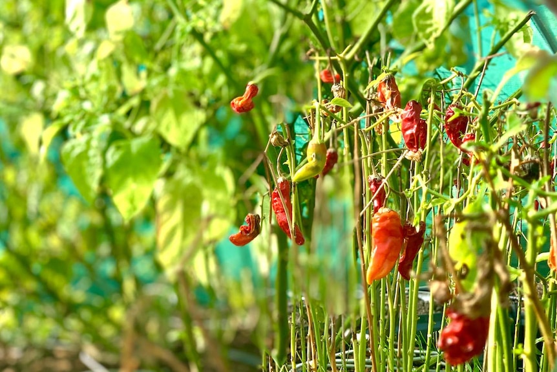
(1) Point 481,294 and the red chilli pepper at 384,243: which is further from the camera?
Solution: red chilli pepper at 384,243
(2) Compared with point 492,257, is point 406,116 closer to the camera?
Solution: No.
(3) Does point 489,259 appear closer to the camera than the yellow chilli pepper at 313,161 in this picture?
Solution: Yes.
